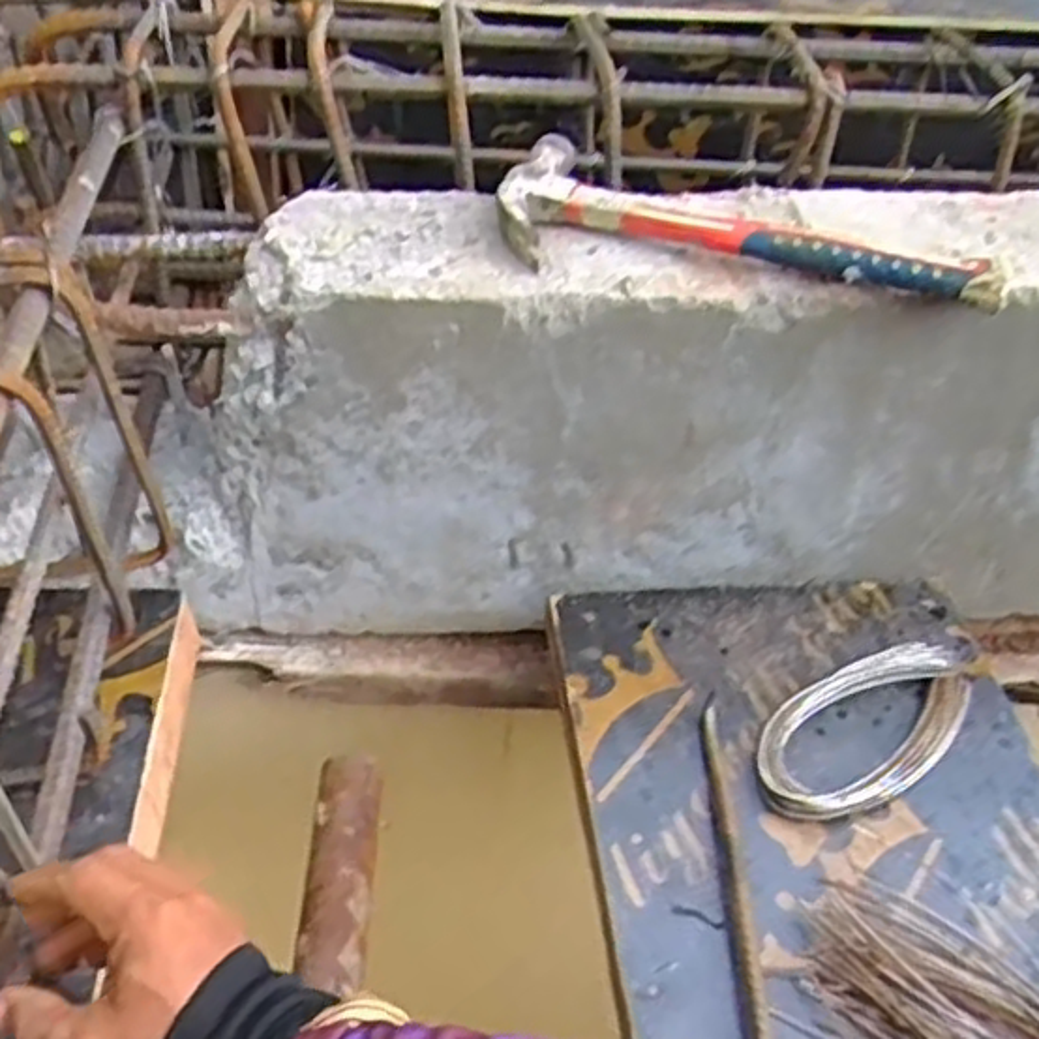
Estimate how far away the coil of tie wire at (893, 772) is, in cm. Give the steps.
Edge pixels: (761, 792), (971, 677)
True size across the view ≈ 15.7 cm
Size in the image = sqrt((971 - 761)^2 + (792 - 677)^2) = 239 px
Focal length ≈ 1090 px
Distance = focal length * true size / size in the image = 1090 * 15.7 / 239 = 71.6 cm
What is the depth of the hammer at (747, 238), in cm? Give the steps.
Edge pixels: (499, 222), (993, 264)
True size across the view ≈ 32.2 cm
Size in the image = sqrt((993 - 499)^2 + (264 - 222)^2) = 496 px
Distance = focal length * true size / size in the image = 1090 * 32.2 / 496 = 70.8 cm
